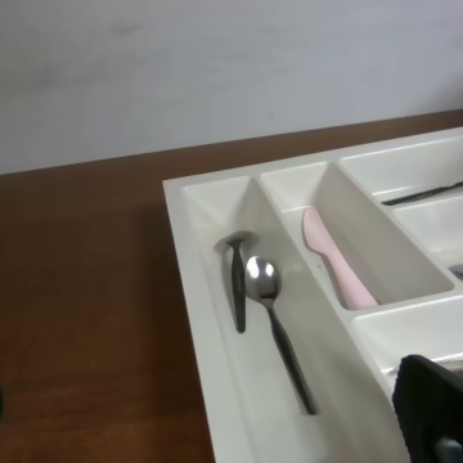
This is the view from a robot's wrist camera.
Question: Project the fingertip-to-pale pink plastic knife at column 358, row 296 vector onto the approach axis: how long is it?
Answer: about 0.200 m

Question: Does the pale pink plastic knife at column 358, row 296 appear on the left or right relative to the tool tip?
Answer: right

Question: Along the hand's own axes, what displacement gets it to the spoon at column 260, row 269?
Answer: right: 0.048 m, then down: 0.103 m, then forward: 0.220 m

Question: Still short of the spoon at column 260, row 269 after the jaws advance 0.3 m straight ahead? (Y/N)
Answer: N

